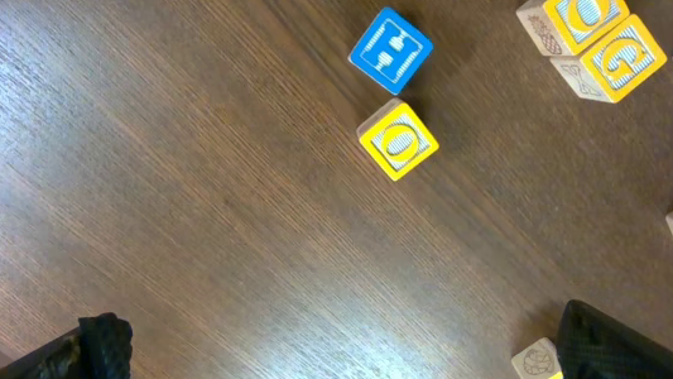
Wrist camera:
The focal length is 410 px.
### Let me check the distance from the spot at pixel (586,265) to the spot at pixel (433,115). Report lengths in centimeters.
14.3 centimetres.

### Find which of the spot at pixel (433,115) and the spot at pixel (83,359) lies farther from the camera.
The spot at pixel (433,115).

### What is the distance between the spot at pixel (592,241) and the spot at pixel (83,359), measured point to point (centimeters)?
28.0 centimetres.

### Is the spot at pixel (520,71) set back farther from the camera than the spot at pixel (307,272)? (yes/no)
No.

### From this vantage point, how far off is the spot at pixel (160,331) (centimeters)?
28.1 centimetres.

